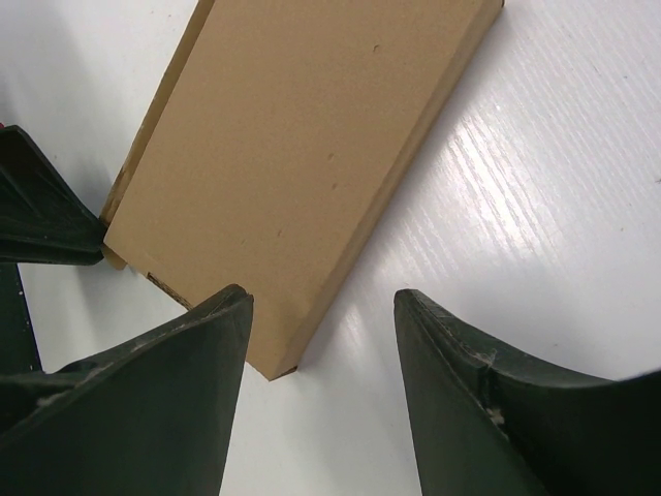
Estimate how far from the lens the spot at 300,290 is.
~7.3 inches.
Estimate how far from the lens the spot at 230,152 is.
~7.9 inches.
What's the distance to the spot at 210,455 from the camera position?
~4.0 inches.
